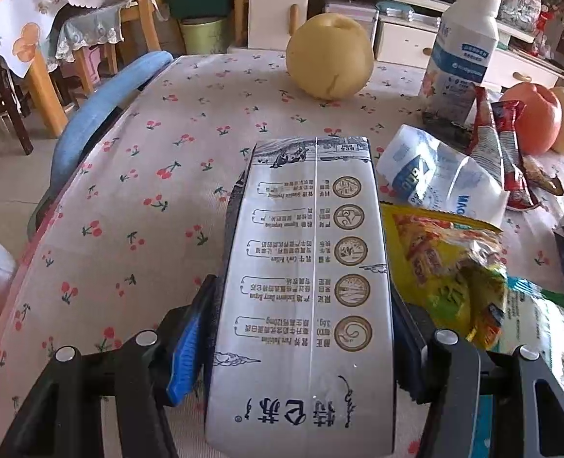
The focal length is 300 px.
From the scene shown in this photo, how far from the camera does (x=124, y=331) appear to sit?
0.418ft

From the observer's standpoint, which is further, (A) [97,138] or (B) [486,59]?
(A) [97,138]

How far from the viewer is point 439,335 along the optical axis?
0.235 feet

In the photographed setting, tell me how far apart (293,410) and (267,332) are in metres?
0.024

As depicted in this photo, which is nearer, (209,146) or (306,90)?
(209,146)

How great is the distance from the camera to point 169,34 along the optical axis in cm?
113.2

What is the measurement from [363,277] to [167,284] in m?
0.101

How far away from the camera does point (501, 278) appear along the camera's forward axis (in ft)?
0.321

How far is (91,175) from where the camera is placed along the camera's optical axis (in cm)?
18.9

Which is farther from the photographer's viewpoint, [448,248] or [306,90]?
[306,90]

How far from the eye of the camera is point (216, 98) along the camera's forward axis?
9.76 inches

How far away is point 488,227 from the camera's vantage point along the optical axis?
0.466ft

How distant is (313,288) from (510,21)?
1579 millimetres

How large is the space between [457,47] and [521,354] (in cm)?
23.5

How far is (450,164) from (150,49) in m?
1.255

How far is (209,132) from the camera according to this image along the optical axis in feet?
0.712

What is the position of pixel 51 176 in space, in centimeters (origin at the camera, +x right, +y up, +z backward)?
(-21.0, 4.2, -20.7)

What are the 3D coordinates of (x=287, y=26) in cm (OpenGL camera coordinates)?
(1.2, 81.4, -100.5)

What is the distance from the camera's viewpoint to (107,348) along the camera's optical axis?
12.1 centimetres

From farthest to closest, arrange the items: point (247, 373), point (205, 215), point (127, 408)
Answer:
1. point (205, 215)
2. point (247, 373)
3. point (127, 408)

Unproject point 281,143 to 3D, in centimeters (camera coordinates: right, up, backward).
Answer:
(0.0, 3.9, -13.2)

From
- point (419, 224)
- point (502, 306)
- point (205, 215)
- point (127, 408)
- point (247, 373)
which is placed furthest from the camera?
point (205, 215)

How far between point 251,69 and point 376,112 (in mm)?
143
